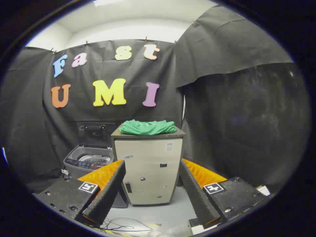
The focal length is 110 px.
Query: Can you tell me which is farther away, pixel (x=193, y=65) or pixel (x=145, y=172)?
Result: That would be pixel (x=193, y=65).
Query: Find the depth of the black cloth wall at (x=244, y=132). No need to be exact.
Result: Somewhere near 46 centimetres.
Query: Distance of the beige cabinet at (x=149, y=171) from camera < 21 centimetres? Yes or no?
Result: No.
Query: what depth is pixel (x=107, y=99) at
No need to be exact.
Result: Somewhere near 100 centimetres.
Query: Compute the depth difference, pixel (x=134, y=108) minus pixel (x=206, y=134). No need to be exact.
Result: Something like 30 centimetres.
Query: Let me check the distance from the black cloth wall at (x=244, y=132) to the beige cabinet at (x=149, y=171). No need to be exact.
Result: Best guess: 62 centimetres.
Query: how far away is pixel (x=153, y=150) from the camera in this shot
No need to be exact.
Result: That's 51 centimetres.
